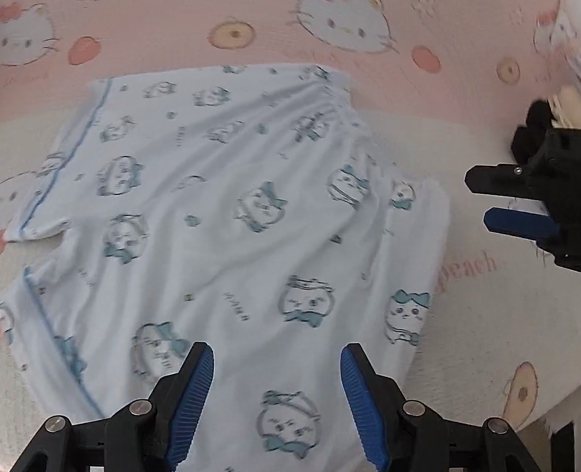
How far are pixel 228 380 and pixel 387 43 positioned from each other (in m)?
0.53

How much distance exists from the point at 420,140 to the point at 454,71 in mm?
278

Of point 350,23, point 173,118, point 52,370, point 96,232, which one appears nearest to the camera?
point 52,370

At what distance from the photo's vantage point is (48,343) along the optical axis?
0.460 feet

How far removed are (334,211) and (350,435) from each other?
0.16 metres

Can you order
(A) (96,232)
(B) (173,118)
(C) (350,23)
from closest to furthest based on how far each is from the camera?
(A) (96,232)
(B) (173,118)
(C) (350,23)

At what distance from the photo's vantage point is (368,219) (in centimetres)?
23.0

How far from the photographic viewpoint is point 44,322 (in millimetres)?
148

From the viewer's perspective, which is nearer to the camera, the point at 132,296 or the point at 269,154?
the point at 132,296

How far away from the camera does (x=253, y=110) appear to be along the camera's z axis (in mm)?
292

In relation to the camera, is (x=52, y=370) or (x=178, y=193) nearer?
(x=52, y=370)

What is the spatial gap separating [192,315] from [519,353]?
0.27 m

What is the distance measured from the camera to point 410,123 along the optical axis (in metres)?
0.33

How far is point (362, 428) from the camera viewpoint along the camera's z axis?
3.07 inches

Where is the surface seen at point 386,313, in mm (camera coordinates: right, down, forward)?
(65, 51, 190)

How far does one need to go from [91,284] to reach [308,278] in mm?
152

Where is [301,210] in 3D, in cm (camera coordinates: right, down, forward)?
(0.8, -1.9, 22.8)

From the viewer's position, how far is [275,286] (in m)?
0.20

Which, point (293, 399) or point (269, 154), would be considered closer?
point (293, 399)

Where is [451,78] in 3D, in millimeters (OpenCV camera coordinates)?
(290, -290, 437)

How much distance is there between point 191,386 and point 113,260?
0.14 metres

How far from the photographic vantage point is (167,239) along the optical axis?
0.20m

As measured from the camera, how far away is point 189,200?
22.1 centimetres
